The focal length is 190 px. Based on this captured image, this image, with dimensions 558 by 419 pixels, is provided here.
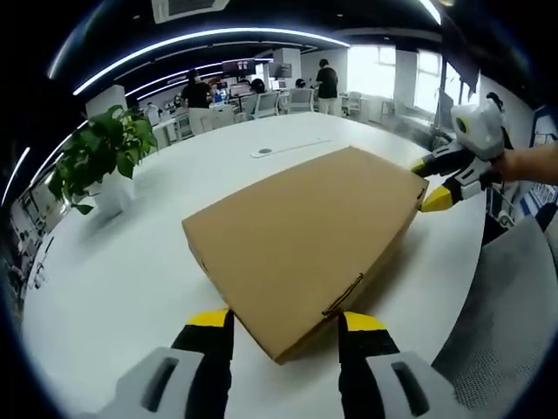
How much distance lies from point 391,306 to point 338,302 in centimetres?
13.1

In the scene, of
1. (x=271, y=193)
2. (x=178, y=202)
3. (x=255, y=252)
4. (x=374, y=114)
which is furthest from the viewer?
(x=374, y=114)

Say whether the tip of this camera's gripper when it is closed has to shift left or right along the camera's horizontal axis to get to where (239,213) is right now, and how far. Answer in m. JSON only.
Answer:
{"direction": "left", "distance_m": 0.040}

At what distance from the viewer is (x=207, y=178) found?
42.7 centimetres

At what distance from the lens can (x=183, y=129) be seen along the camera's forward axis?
221.9 centimetres

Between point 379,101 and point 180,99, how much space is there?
170.82 inches

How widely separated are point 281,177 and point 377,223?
0.113 m

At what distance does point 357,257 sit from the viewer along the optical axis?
121 millimetres

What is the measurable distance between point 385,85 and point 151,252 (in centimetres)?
517.2

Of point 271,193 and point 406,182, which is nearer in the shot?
point 271,193

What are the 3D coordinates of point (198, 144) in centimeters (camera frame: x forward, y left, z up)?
(68.8, 39.8, 37.0)

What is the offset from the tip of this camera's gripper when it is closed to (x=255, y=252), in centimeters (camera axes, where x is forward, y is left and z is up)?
(0.3, 2.0, 3.3)

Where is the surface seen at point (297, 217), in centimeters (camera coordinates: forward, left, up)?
(15.1, -0.8, 0.8)

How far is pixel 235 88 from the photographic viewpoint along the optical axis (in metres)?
2.377

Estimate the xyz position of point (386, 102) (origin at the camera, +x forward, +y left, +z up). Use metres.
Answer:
(3.238, -2.426, 3.063)

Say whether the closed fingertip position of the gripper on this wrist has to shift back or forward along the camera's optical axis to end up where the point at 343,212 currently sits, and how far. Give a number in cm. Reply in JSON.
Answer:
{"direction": "forward", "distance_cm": 3.1}

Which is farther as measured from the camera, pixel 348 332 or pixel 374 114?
pixel 374 114

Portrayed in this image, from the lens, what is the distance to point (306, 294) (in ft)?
0.342

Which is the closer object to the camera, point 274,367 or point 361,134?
point 274,367

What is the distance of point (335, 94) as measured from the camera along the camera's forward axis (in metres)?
2.700

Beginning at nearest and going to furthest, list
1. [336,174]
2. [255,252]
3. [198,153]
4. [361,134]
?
[255,252] < [336,174] < [198,153] < [361,134]

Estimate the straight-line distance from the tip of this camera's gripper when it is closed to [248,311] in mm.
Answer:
33

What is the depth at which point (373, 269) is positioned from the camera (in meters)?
0.124

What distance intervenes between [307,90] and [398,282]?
10.990ft

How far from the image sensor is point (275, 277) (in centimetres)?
11.3

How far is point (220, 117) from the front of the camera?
2361 millimetres

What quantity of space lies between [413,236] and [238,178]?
38.5cm
